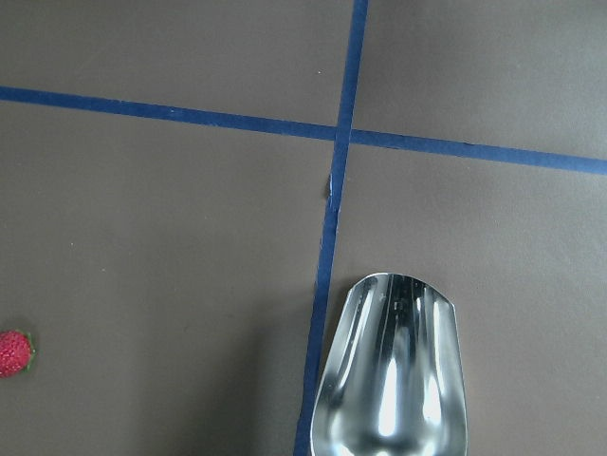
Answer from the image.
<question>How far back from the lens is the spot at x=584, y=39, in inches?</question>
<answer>12.0 in</answer>
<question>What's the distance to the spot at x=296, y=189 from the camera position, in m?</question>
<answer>0.311 m</answer>
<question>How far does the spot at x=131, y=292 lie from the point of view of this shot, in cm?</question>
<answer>31.5 cm</answer>
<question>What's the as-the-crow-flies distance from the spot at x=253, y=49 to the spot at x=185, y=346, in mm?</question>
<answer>217 mm</answer>
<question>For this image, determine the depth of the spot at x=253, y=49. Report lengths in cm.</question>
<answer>31.2 cm</answer>
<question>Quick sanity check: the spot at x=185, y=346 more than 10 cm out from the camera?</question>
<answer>yes</answer>
